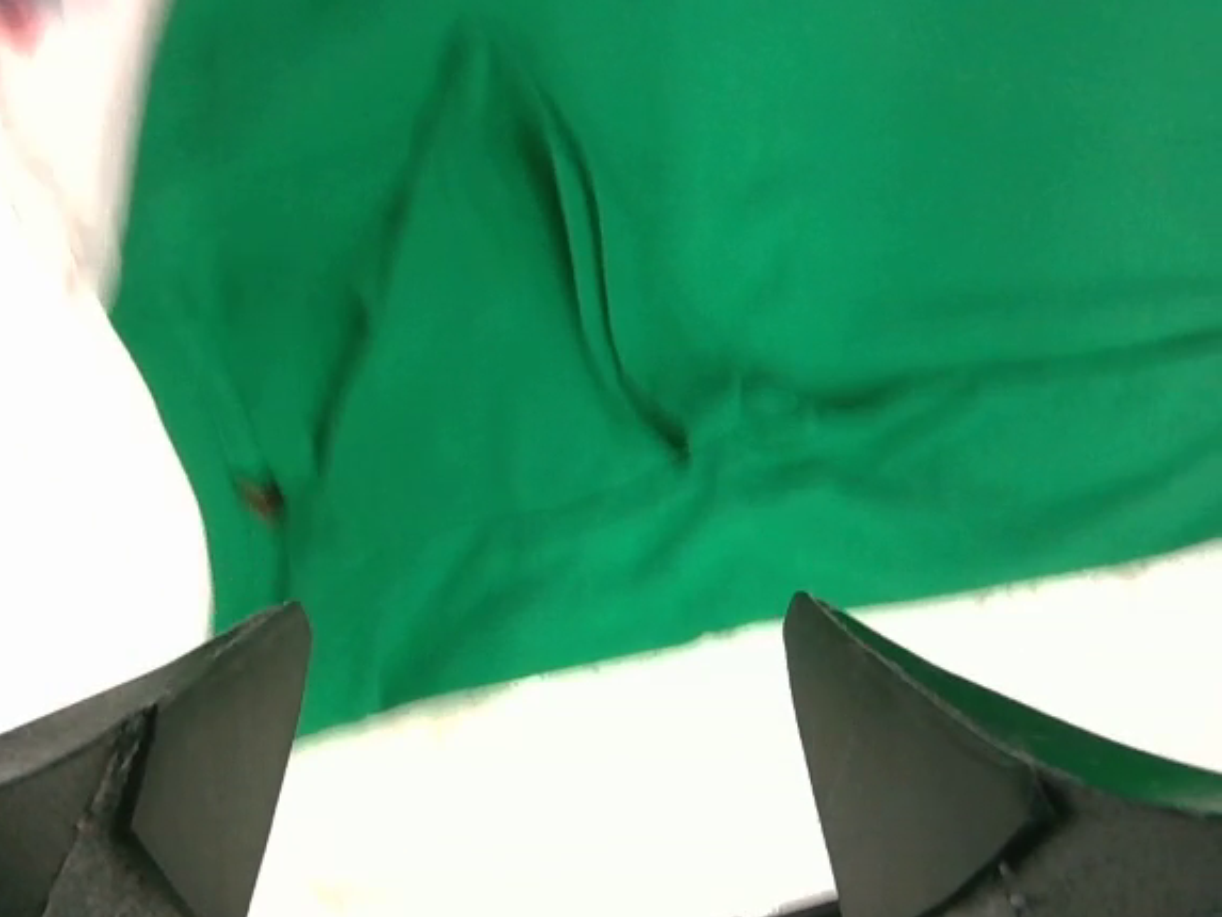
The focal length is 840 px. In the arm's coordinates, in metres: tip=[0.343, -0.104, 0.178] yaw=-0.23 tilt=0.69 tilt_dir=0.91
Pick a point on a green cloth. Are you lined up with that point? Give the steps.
Green cloth: pixel (617, 325)
Spot straight below the gripper: (397, 459)
Gap right in the picture ≈ 0.085 m
Gap up in the picture ≈ 0.045 m
Picture right, in the arm's axes = (cos(yaw), sin(yaw)) = (cos(-0.23), sin(-0.23)) = (0.974, -0.228)
Picture up, in the arm's axes = (-sin(yaw), cos(yaw)) = (0.228, 0.974)
Move = gap right * picture right + gap up * picture up = 0.085 * (0.974, -0.228) + 0.045 * (0.228, 0.974) = (0.093, 0.024) m
Goal = tip + move = (0.343, -0.104) + (0.093, 0.024) = (0.436, -0.080) m
Length of the move = sqrt(0.093^2 + 0.024^2) = 0.096 m
Lined up (within 0.02 m)? 0.096 >= 0.02, so no
